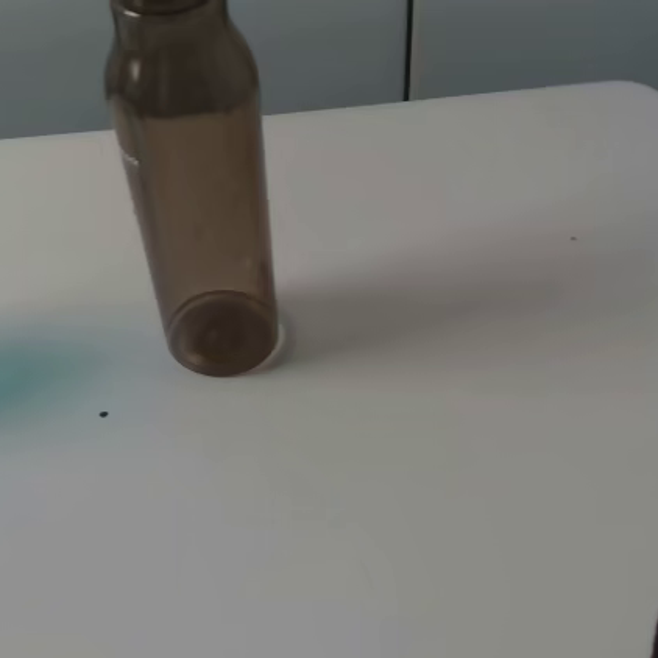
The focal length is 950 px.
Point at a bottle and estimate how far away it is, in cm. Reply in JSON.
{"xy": [181, 86], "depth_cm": 38.8}
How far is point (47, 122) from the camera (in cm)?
81.3
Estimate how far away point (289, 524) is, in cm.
44.2
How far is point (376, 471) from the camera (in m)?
0.460
